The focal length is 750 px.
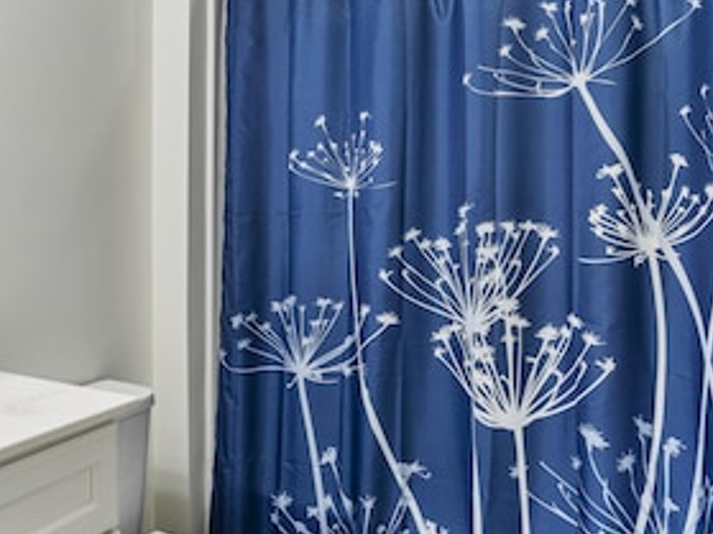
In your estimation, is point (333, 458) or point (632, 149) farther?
point (333, 458)

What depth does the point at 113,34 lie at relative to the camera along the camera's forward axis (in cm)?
183

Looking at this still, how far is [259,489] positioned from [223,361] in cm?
34

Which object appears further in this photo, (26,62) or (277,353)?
(277,353)

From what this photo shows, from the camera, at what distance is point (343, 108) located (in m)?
1.88

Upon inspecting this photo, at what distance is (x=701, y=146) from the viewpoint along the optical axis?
1.57 metres

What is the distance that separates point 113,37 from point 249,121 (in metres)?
0.42

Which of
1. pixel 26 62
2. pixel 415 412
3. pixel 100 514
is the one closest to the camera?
pixel 100 514

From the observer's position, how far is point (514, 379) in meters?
1.76

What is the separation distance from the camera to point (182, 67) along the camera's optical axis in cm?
195

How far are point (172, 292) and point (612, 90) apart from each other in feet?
3.92

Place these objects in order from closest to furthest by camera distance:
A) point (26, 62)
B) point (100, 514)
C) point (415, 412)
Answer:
point (100, 514)
point (26, 62)
point (415, 412)

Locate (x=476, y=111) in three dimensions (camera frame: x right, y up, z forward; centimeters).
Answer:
(27, 36, 174)

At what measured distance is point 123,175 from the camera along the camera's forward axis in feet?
6.26

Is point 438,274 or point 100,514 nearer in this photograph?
point 100,514

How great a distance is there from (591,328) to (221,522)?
1103 millimetres

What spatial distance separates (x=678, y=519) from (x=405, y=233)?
80 centimetres

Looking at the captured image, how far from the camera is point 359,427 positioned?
193cm

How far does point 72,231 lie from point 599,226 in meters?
1.20

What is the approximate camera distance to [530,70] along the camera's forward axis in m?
1.70

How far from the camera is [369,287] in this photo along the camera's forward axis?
1.88m

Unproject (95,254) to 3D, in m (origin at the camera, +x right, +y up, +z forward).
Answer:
(-0.66, 0.03, 1.83)

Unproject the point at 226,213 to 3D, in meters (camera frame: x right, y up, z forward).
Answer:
(-0.36, 0.15, 2.02)
